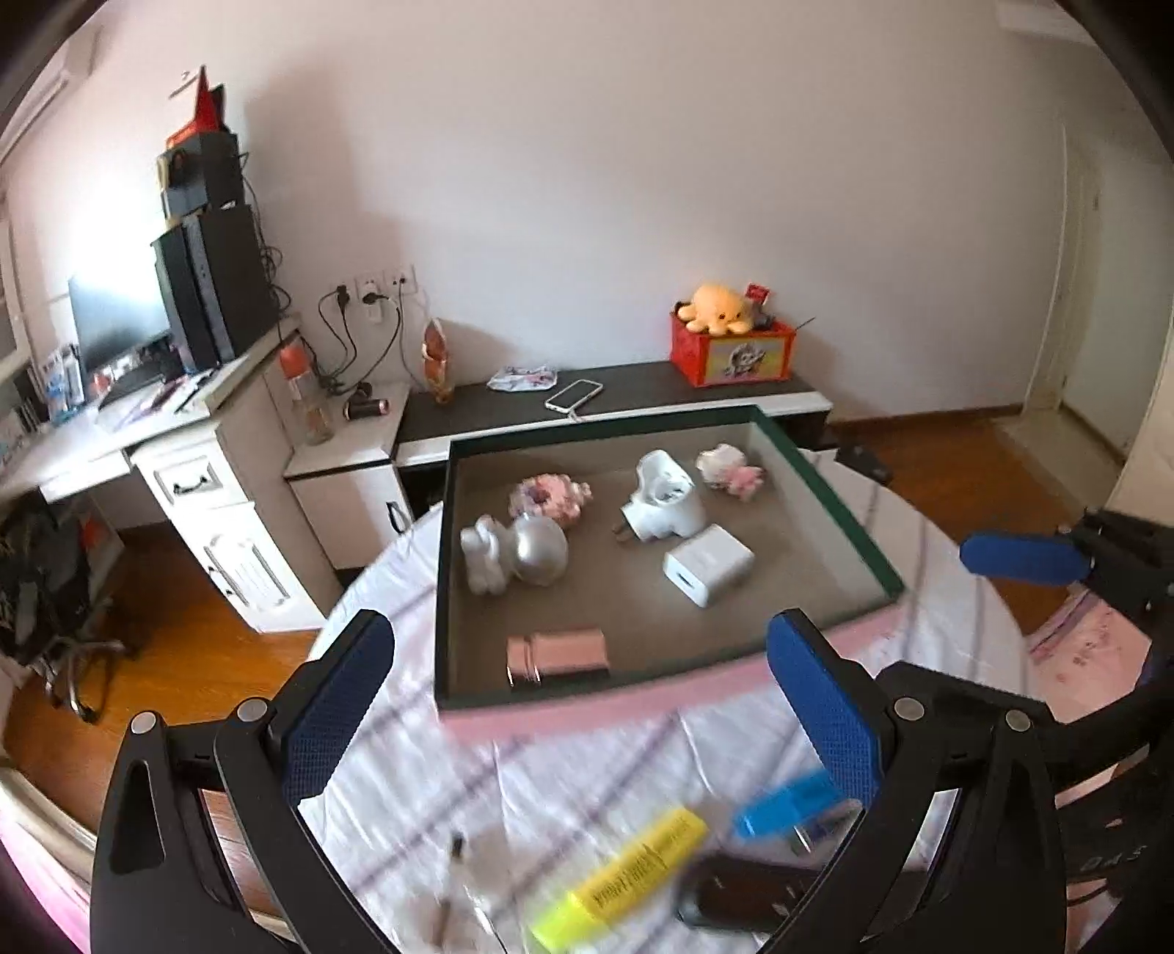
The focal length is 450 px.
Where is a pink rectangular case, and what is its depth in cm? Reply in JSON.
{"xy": [558, 654], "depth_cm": 22.1}
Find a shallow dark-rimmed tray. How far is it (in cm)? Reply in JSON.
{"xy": [837, 511], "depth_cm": 28.7}
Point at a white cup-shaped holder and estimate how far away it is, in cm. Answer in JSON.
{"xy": [661, 506], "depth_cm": 31.4}
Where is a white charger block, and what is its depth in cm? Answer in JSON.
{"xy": [709, 566], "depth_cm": 29.0}
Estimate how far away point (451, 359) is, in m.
1.252
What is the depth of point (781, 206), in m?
1.106
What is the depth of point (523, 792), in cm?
20.0
